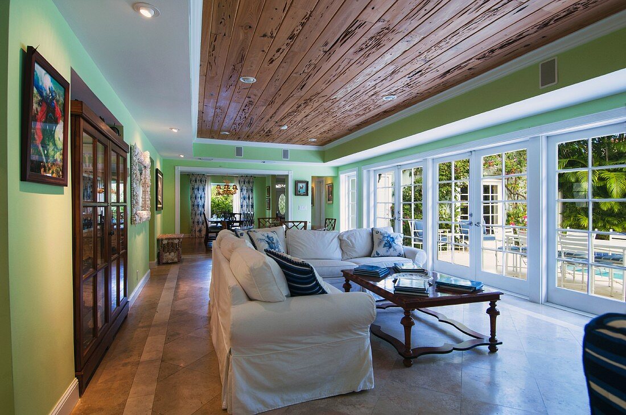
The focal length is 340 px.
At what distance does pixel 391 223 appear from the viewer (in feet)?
22.1

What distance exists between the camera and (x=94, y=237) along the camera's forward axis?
2371 mm

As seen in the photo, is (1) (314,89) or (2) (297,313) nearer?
(2) (297,313)

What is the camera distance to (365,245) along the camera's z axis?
15.3 ft

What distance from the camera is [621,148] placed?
326cm

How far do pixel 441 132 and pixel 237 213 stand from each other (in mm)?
8401

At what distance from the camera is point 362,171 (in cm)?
762

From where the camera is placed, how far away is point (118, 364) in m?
2.51

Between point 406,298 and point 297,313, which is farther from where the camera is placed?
point 406,298

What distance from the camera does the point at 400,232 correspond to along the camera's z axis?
6496 millimetres

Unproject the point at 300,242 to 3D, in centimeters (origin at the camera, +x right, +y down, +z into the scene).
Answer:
(-16, 47, 452)

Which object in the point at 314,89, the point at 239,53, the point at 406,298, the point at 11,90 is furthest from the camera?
the point at 314,89

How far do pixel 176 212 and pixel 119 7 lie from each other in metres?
6.22

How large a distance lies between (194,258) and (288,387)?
5.93 metres

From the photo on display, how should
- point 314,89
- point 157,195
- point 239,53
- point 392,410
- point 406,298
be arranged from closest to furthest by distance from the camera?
point 392,410 < point 406,298 < point 239,53 < point 314,89 < point 157,195

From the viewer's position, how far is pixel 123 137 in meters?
3.61

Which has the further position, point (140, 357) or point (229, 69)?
point (229, 69)

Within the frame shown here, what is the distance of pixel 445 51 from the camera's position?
302 cm

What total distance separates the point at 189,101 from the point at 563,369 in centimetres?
390

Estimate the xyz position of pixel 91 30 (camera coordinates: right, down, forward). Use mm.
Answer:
(-1359, -1083, 2066)

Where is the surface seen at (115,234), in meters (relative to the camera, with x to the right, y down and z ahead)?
(-1.76, 0.24, 3.00)

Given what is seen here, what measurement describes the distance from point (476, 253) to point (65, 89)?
497cm

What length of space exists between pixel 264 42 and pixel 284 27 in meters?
0.32
